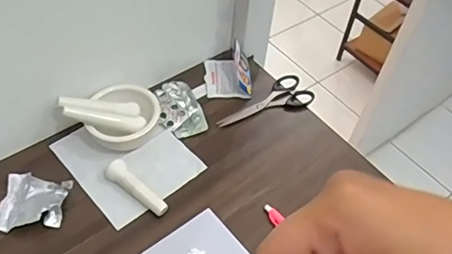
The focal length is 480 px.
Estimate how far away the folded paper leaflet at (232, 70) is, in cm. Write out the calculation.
Opposite edges: (236, 40), (237, 97)
Real size across the view ≈ 8.7 cm
Size in the image = √((237 - 236)² + (97 - 40)²) = 57 px
Distance = focal length × real size / size in the image = 480 × 8.7 / 57 = 73.3 cm
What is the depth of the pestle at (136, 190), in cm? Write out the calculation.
Opposite edges: (109, 163), (161, 215)
Real size across the view ≈ 9.2 cm
Size in the image = √((161 - 109)² + (215 - 163)²) = 74 px
Distance = focal length × real size / size in the image = 480 × 9.2 / 74 = 59.7 cm
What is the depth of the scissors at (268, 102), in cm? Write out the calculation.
Opposite edges: (216, 122), (315, 97)
Real size across the view ≈ 15.0 cm
Size in the image = √((315 - 216)² + (122 - 97)²) = 102 px
Distance = focal length × real size / size in the image = 480 × 15.0 / 102 = 70.6 cm
